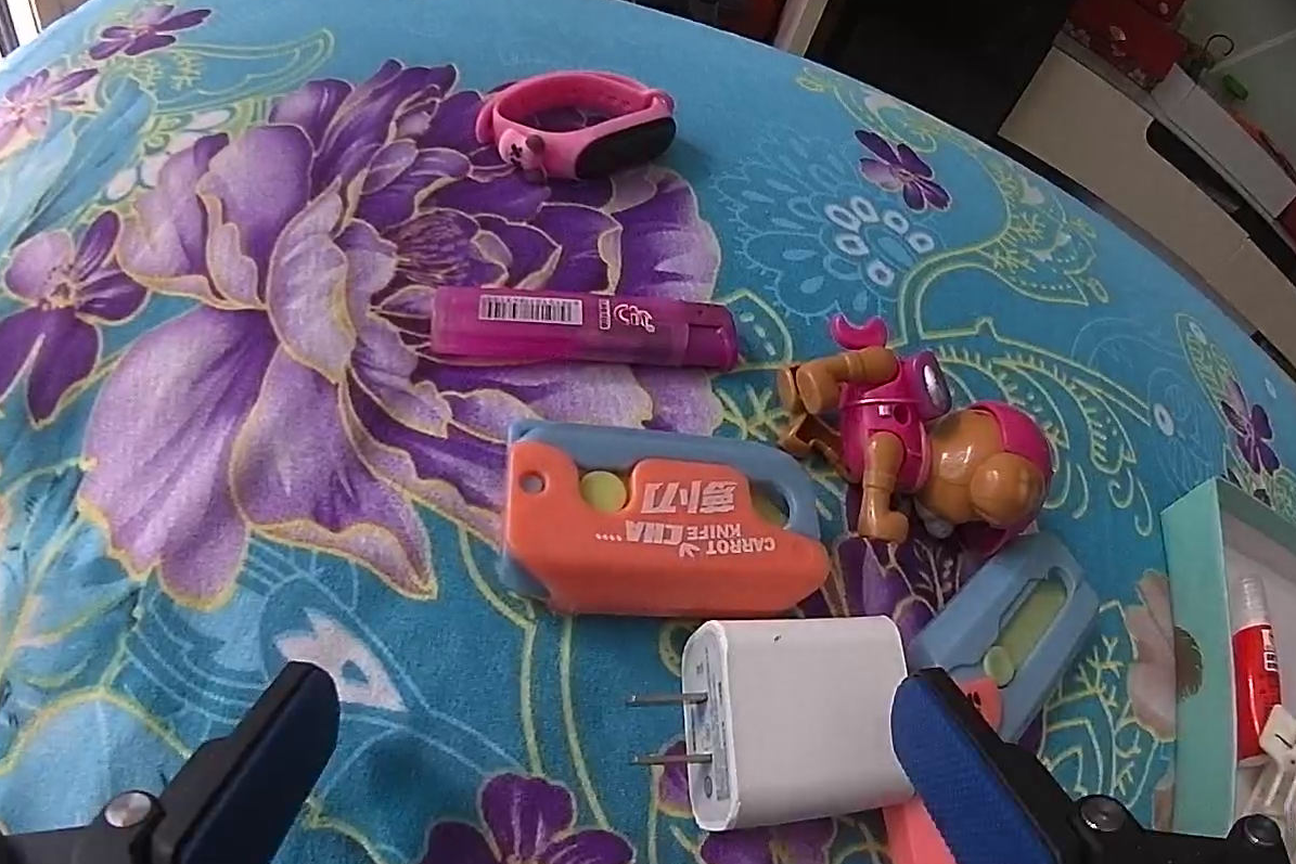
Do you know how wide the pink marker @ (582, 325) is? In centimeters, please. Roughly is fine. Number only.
2
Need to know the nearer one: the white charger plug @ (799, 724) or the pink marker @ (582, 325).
white charger plug
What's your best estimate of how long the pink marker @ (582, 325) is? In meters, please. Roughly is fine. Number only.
0.08
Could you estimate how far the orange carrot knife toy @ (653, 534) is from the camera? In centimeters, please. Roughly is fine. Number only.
13
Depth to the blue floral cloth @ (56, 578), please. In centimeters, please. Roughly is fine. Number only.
12
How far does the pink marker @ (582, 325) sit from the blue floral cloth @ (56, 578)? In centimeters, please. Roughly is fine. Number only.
15
